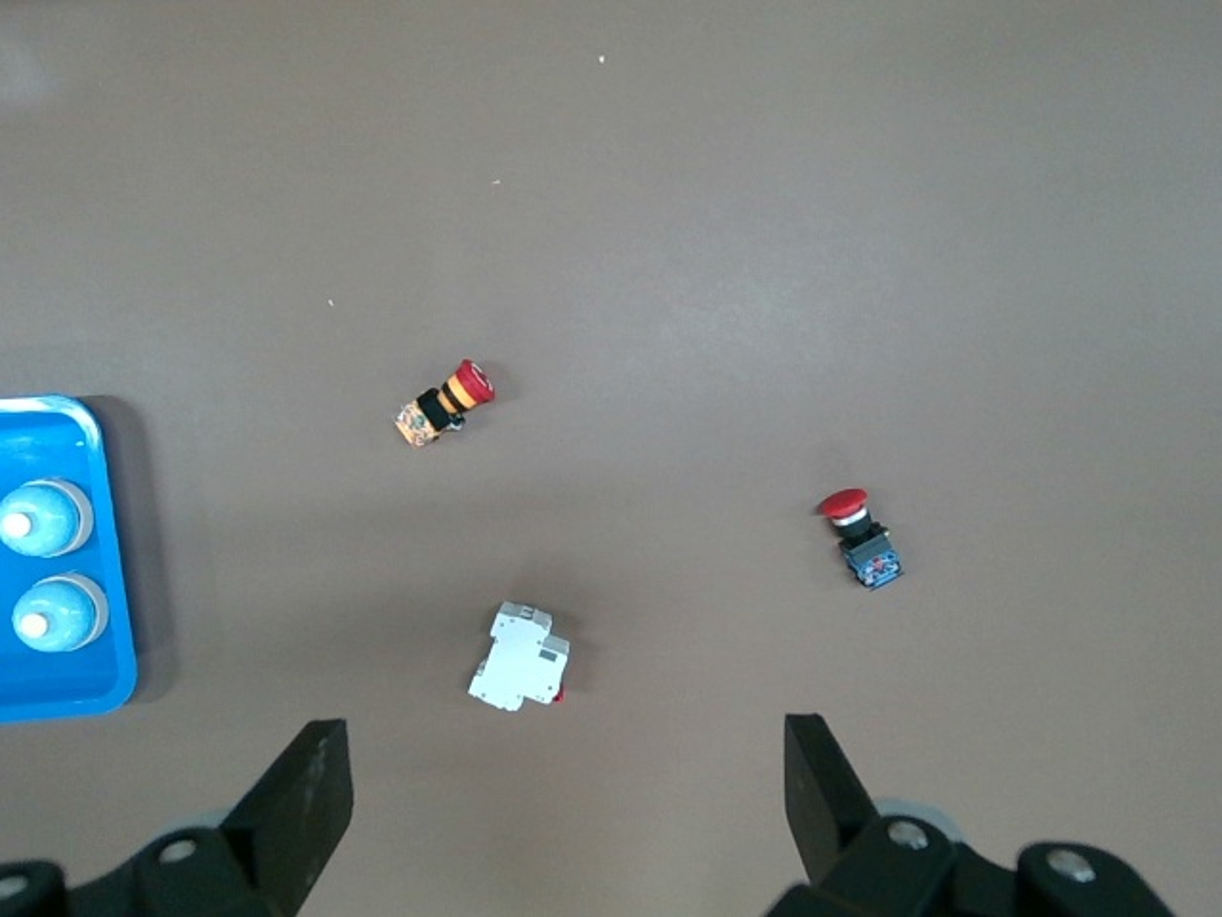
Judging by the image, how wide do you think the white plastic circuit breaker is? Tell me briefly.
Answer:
Approximately 60 mm.
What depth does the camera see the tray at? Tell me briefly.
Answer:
Roughly 609 mm.
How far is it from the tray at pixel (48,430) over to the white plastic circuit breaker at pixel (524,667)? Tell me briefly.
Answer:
442 mm or so.
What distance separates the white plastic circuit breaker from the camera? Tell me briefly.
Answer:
Close to 598 mm.
